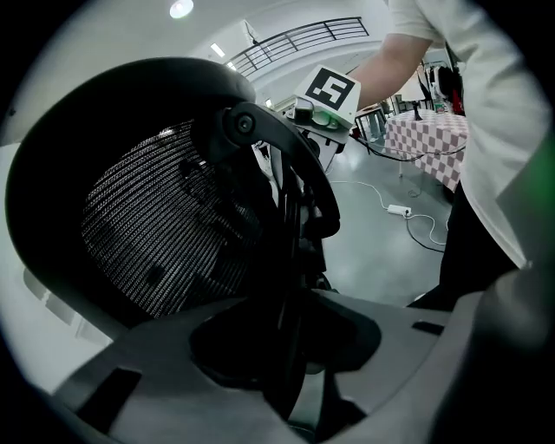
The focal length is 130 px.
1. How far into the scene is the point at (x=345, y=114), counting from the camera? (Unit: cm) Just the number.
14.4
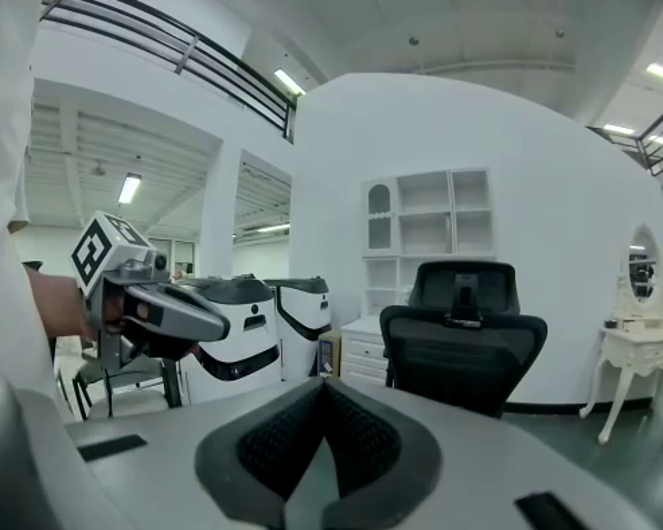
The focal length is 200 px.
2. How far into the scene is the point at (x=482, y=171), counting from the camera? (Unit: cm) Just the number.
118.2
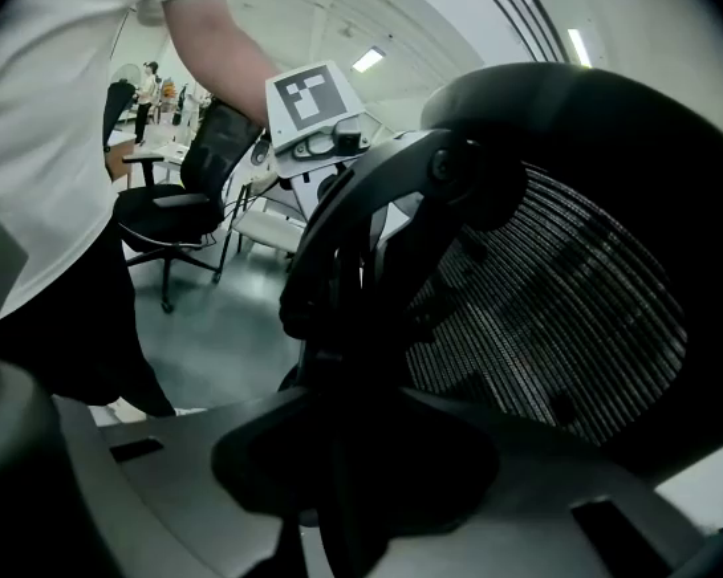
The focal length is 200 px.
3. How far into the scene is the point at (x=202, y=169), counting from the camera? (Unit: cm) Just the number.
77.7
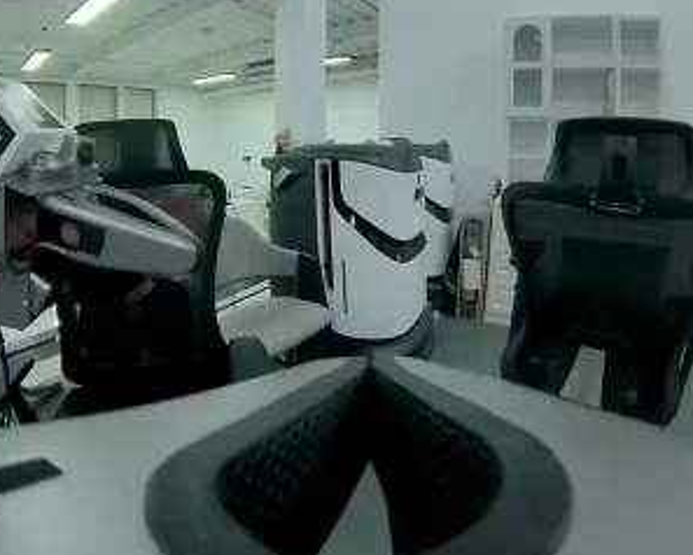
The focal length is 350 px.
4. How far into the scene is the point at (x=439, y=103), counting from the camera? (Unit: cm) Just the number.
219.7
